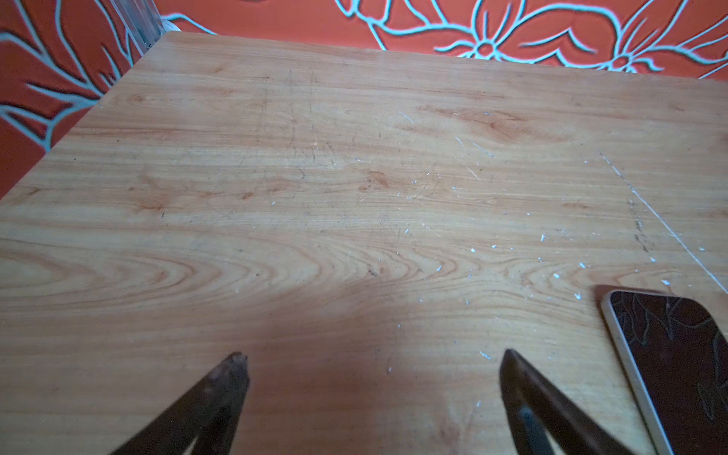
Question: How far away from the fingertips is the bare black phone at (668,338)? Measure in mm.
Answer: 211 mm

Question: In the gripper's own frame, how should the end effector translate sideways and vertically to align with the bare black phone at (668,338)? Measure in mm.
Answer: right 198 mm, down 54 mm

